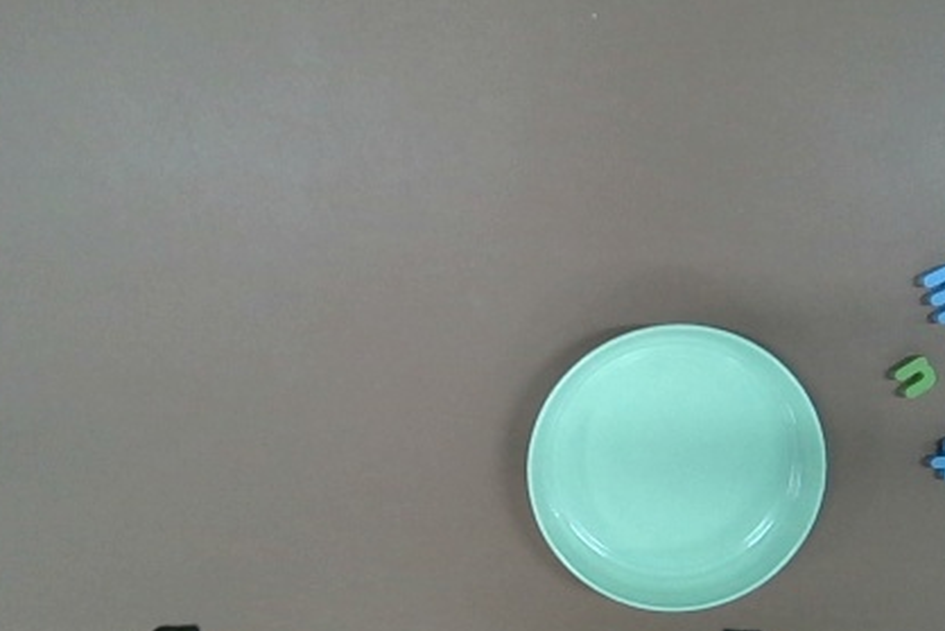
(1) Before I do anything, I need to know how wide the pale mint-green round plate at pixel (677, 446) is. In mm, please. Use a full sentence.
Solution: The physical width of the pale mint-green round plate at pixel (677, 446) comes out to 198 millimeters.
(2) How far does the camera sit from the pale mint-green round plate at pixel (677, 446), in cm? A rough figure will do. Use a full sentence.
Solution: From where the picture was taken, the pale mint-green round plate at pixel (677, 446) is about 61 centimeters away.
